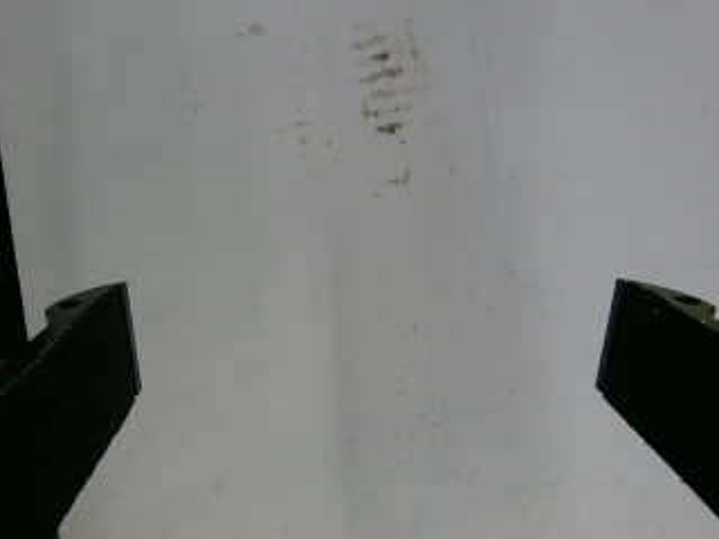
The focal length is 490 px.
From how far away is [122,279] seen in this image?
288 millimetres

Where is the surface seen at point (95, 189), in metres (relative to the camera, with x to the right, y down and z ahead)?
(-0.161, -0.049, 0.284)

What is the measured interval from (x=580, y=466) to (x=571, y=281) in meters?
0.123

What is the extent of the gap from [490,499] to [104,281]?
28.4 centimetres

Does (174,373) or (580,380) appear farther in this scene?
(580,380)

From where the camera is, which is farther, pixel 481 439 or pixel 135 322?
pixel 481 439

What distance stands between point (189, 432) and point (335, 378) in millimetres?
97

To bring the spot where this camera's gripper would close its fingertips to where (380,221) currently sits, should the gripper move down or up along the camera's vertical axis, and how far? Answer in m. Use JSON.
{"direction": "up", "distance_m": 0.037}

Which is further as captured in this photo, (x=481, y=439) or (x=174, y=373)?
(x=481, y=439)

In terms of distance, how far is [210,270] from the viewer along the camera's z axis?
0.295m

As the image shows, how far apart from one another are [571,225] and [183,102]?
10.24 inches

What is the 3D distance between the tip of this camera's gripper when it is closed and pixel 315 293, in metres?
0.195

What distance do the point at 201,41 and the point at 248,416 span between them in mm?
235

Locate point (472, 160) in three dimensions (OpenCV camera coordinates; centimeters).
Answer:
(7.2, -7.0, 32.0)

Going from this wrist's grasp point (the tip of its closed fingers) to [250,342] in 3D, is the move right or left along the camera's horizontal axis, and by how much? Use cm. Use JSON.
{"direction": "left", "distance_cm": 6.6}

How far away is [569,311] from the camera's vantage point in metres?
0.333

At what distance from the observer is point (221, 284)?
0.297 meters

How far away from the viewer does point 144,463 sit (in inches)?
11.51

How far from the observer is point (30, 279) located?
0.278 meters

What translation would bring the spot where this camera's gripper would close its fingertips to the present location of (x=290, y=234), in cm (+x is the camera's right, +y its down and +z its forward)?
(-4.1, -2.8, 19.0)

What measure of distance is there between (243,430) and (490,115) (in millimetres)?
254

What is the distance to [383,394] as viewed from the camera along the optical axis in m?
0.315

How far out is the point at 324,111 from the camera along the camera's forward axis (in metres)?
0.304

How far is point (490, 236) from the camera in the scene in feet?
1.060

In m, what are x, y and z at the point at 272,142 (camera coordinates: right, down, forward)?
(-0.054, -0.079, 0.300)
